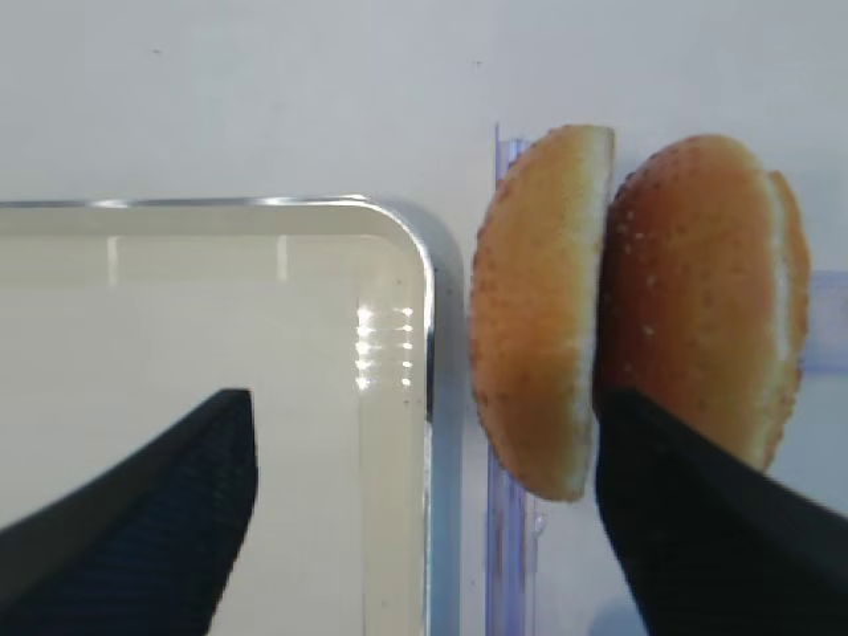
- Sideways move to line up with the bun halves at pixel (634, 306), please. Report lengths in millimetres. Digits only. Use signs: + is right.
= 47
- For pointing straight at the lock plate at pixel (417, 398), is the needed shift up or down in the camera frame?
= lock plate not found
